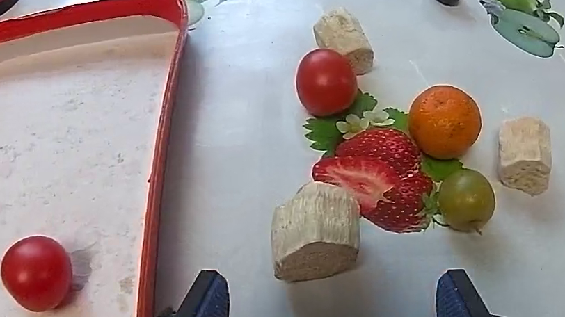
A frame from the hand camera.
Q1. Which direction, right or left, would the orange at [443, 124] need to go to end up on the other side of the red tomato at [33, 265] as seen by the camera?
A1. Left

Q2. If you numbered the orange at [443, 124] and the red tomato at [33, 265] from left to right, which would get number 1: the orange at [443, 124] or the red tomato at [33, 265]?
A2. The red tomato

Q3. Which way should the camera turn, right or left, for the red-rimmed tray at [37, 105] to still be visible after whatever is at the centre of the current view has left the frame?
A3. Left

